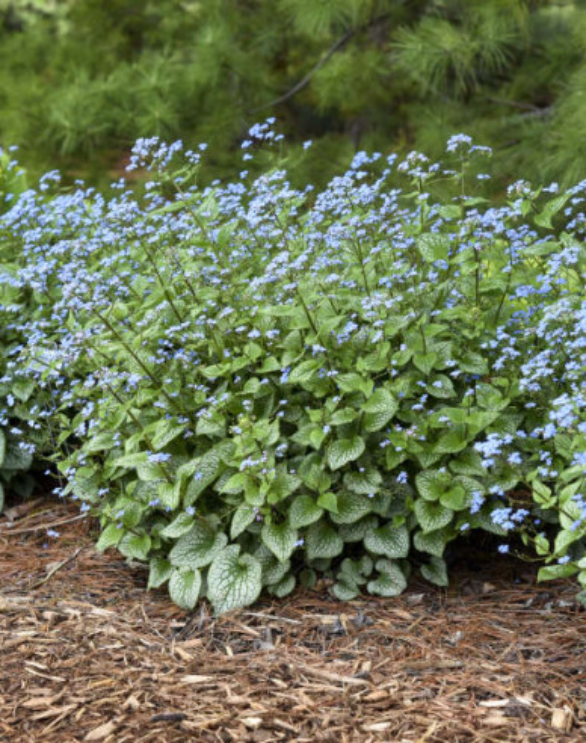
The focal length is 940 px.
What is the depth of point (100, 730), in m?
2.438
